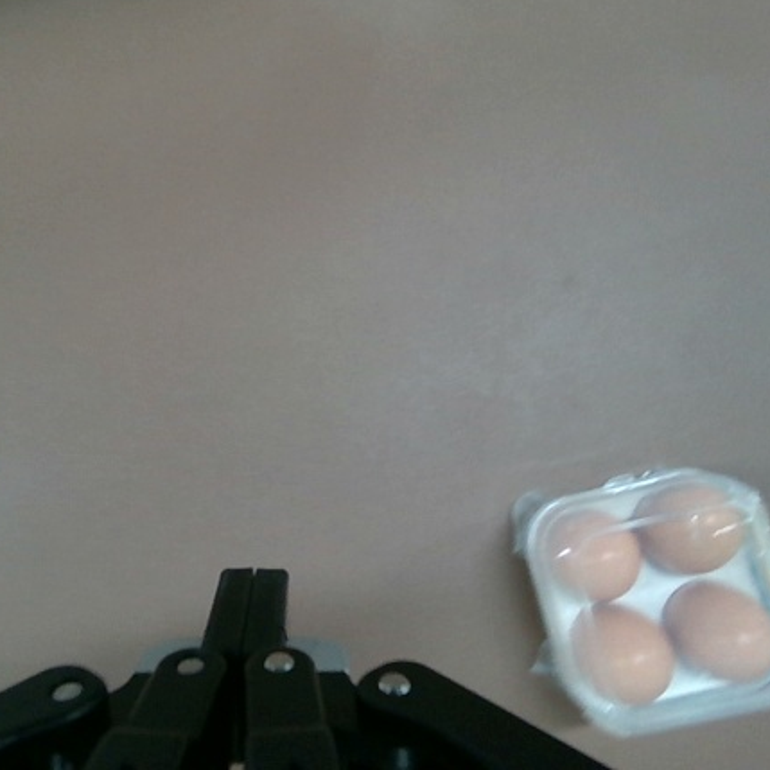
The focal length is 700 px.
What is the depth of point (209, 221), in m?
0.406
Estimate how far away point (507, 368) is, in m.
0.375
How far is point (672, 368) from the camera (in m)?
0.366
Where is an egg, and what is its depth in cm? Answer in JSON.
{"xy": [726, 634], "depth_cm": 29.0}
